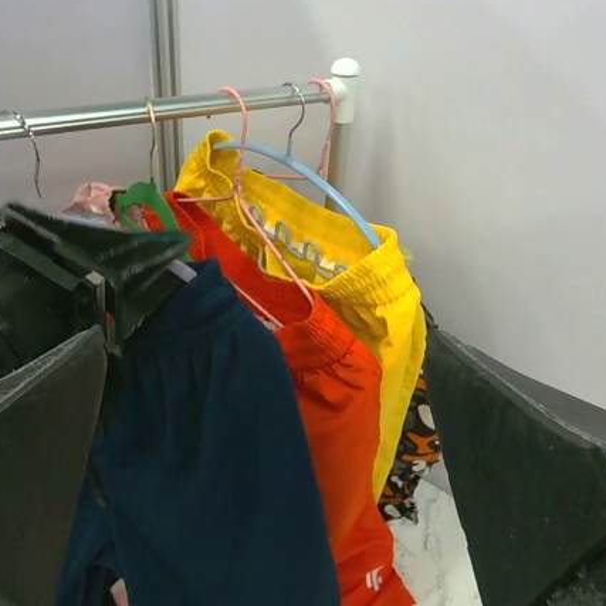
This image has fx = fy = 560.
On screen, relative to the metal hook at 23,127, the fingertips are lower.
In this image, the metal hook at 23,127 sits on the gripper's left.
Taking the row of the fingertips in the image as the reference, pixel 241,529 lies below it.
